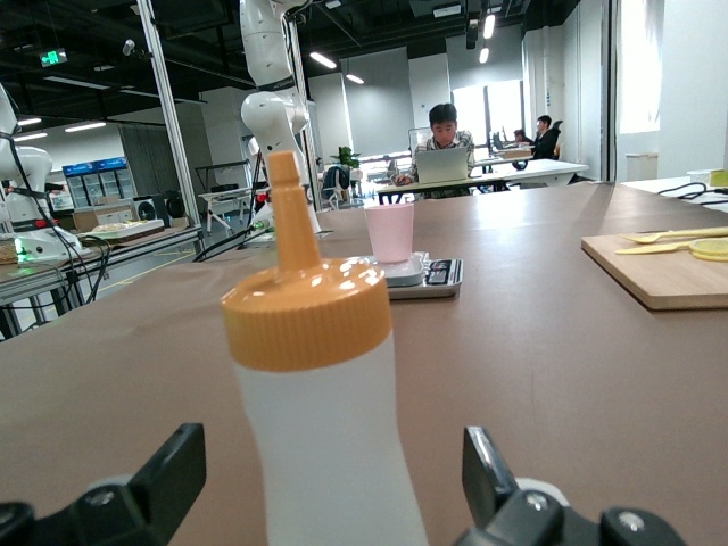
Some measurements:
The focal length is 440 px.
Would the pink cup need a longer hook than the bottle at 316,383 to pull it in to the camera?
yes
Does the pink cup fail to be farther from the lens than the bottle at 316,383?
no
